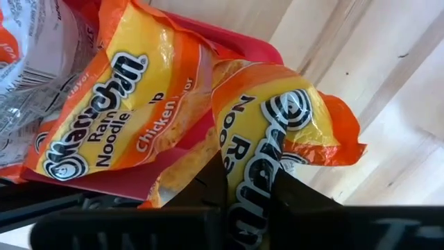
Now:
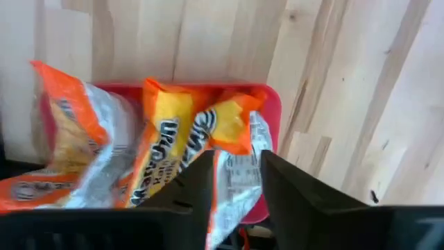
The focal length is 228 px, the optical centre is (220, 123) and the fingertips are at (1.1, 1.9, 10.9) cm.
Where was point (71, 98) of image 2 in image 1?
out of view
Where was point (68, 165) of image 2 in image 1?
out of view
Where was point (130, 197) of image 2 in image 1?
[48, 150]
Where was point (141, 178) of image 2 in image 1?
[69, 128]
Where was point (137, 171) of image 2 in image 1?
[64, 116]
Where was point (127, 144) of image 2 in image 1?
[56, 73]
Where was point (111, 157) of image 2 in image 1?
[17, 86]
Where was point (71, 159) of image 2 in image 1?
out of view
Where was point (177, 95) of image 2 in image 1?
[153, 22]
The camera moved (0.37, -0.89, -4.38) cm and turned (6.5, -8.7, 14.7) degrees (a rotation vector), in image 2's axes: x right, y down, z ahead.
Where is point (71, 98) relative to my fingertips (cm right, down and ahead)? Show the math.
Match in image 1: out of view, so can't triangulate
Depth ≈ 14.1 cm
Right of the camera ≈ -9.4 cm
Down from the camera ≈ -1.5 cm
From the fingertips = (right, down, depth) - fingertips = (-9.4, -1.5, 14.1) - (1.1, 1.9, 10.9) = (-10.5, -3.4, 3.2) cm
Between the fingers? no
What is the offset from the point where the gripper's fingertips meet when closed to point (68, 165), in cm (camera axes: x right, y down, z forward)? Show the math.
Match in image 1: out of view, so can't triangulate
Depth ≈ 16.6 cm
Right of the camera = (x - centre x) * depth / focal length = (68 - 220) * 16.6 / 228 = -11.1 cm
Down from the camera = (y - centre y) * depth / focal length = (165 - 123) * 16.6 / 228 = 3.1 cm
From the fingertips = (right, down, depth) - fingertips = (-11.1, 3.1, 16.6) - (1.1, 1.9, 10.9) = (-12.2, 1.2, 5.7) cm
Between the fingers? no
